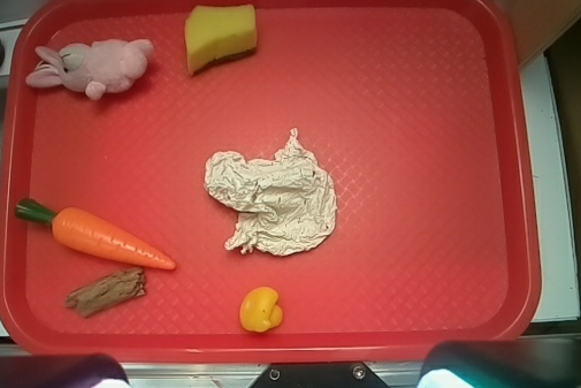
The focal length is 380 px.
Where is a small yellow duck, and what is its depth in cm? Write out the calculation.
Position in the image: (259, 311)
Opposite edges: (261, 287), (261, 332)
Span in pixels = 332 - 287 = 45 px
Physical span ~ 3.1 cm
Depth = focal length * physical span / span in pixels = 380 * 3.1 / 45 = 26.2 cm
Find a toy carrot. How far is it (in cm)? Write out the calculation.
Position in the image: (104, 237)
Opposite edges: (16, 205), (174, 269)
Span in pixels = sqrt((174 - 16)**2 + (269 - 205)**2) = 170 px
Physical span ~ 13.3 cm
Depth = focal length * physical span / span in pixels = 380 * 13.3 / 170 = 29.7 cm
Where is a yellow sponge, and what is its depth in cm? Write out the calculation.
Position in the image: (222, 37)
Opposite edges: (185, 40), (257, 36)
Span in pixels = sqrt((257 - 185)**2 + (40 - 36)**2) = 72 px
Physical span ~ 5.5 cm
Depth = focal length * physical span / span in pixels = 380 * 5.5 / 72 = 29.0 cm
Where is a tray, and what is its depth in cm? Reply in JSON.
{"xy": [513, 168], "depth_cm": 27.9}
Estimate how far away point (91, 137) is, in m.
0.303
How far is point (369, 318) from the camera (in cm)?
27.9
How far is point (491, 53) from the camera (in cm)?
29.5
